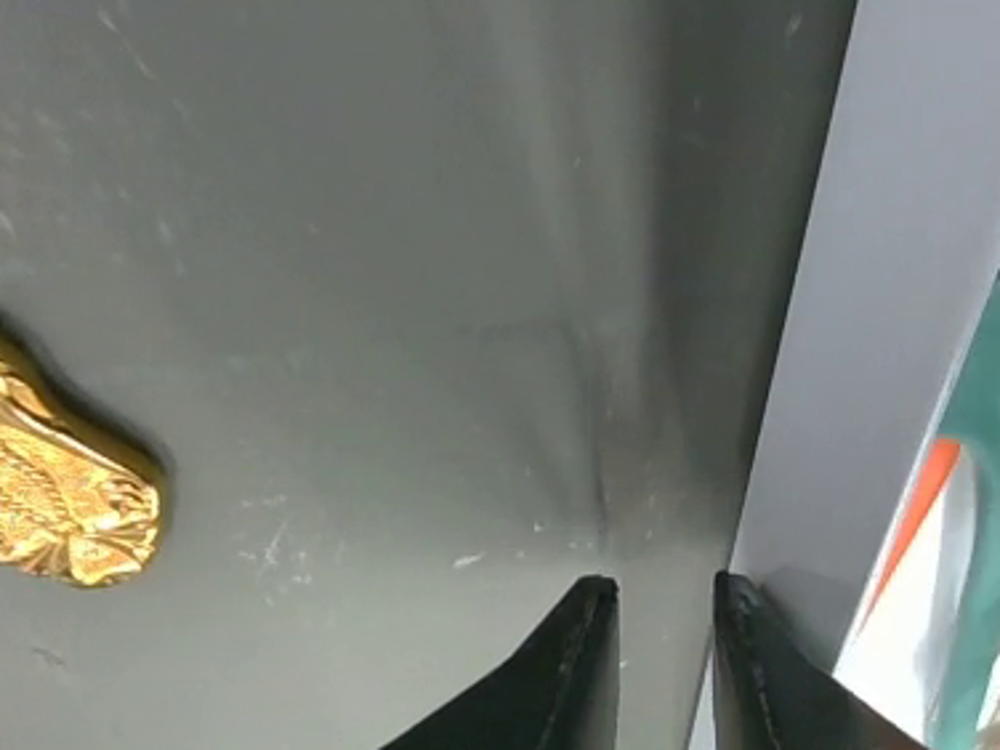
Operator: Distance, please: fingertips to the shiny gold utensil located at (35, 490).
Robot: About 8.1 centimeters
